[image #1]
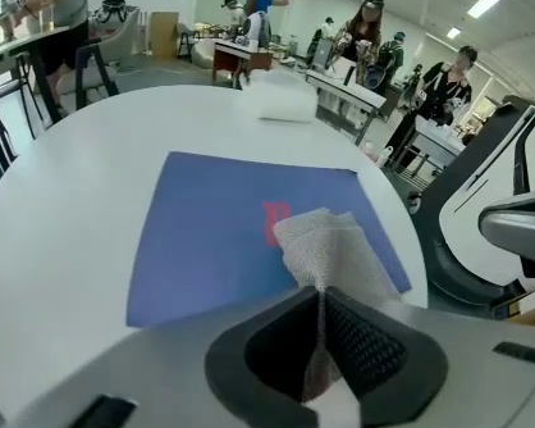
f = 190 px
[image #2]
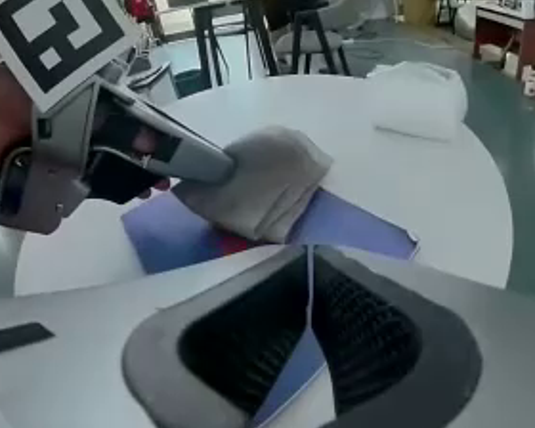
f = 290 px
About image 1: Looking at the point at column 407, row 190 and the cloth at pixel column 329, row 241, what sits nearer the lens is the cloth at pixel column 329, row 241.
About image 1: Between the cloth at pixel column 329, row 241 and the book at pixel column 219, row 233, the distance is 80 millimeters.
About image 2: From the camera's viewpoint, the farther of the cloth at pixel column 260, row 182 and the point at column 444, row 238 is the cloth at pixel column 260, row 182.
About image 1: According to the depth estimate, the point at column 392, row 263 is 148 millimeters from the camera.
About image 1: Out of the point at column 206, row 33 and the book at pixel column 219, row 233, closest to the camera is the book at pixel column 219, row 233.
